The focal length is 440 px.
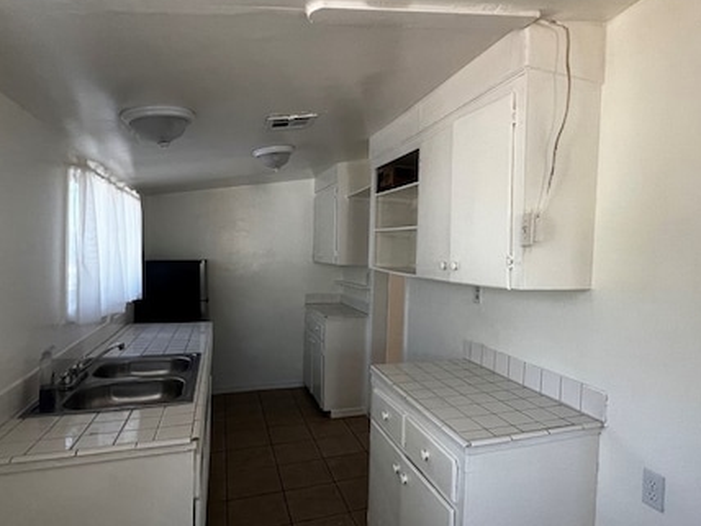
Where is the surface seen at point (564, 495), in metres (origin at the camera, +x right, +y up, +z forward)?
(0.77, -0.83, 1.53)

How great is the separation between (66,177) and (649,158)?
8.49ft

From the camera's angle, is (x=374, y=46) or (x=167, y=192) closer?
(x=374, y=46)

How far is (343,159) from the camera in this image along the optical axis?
3.84 meters

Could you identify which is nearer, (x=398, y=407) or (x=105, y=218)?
(x=398, y=407)

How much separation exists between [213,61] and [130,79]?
343mm

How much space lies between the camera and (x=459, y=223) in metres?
1.81

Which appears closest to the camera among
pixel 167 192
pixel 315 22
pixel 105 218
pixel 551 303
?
pixel 315 22

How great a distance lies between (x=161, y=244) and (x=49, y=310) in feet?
8.83

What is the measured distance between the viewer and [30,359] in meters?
1.96

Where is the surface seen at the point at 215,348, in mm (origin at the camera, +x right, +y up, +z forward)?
(-1424, -914, 4843)

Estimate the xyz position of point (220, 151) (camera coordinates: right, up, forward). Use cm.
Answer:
(-80, 70, 284)

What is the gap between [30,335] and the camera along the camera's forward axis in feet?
6.43

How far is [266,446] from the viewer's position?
3575mm

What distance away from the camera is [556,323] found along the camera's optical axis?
5.85 feet

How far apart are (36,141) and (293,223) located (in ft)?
10.1

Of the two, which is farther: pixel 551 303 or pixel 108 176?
pixel 108 176

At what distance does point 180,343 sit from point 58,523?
178 cm

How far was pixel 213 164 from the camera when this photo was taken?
10.8ft

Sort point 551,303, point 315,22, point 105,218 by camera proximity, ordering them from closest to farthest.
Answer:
point 315,22, point 551,303, point 105,218

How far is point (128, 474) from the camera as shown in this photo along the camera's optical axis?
1532 millimetres

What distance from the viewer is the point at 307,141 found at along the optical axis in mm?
2881

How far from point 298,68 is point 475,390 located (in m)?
1.50
